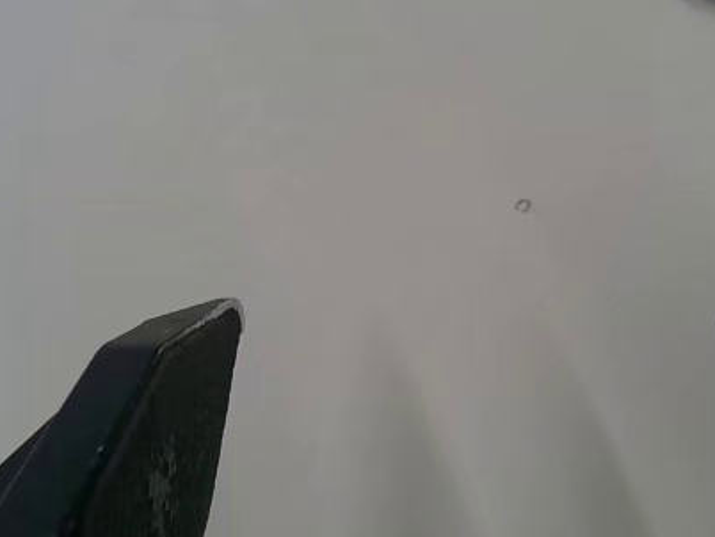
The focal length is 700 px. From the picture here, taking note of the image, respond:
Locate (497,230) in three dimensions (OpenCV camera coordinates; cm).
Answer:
(3.2, -0.9, 16.1)

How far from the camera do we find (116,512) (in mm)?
63

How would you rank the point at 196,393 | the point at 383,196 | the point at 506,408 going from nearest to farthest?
the point at 196,393 → the point at 506,408 → the point at 383,196

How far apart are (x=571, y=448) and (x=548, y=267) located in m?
0.040

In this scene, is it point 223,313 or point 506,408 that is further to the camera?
point 506,408

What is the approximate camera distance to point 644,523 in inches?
4.92

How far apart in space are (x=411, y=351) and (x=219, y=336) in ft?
0.223

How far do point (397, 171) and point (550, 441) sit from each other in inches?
2.97

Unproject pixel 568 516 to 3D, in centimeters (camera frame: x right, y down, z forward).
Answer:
(4.0, 4.7, 13.0)

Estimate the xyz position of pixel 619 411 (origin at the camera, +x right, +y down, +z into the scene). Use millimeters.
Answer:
(51, 28, 135)

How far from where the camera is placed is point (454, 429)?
144 millimetres

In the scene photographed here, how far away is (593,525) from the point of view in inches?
5.04

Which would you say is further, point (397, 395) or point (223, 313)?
point (397, 395)

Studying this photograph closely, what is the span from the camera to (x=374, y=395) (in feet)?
0.498

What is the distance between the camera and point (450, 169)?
0.563 feet

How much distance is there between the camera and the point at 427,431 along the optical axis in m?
0.145

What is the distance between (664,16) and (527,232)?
70 millimetres

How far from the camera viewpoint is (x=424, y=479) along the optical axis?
14.1 centimetres

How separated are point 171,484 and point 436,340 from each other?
87 millimetres

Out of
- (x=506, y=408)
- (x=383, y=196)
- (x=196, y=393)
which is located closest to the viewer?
(x=196, y=393)

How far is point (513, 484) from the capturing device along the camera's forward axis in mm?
136

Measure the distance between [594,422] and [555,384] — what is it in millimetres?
11

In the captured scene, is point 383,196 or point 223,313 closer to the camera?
point 223,313
